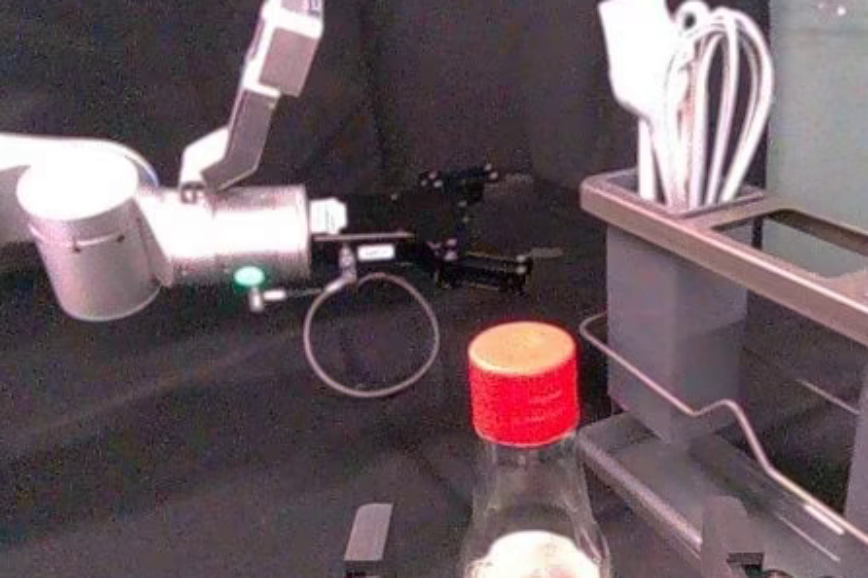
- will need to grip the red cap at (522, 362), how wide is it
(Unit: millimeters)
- 27 mm
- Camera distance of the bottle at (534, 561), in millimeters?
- 214 mm
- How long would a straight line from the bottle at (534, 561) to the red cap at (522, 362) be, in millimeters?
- 60 mm
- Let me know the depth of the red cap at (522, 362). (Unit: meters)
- 0.199 m
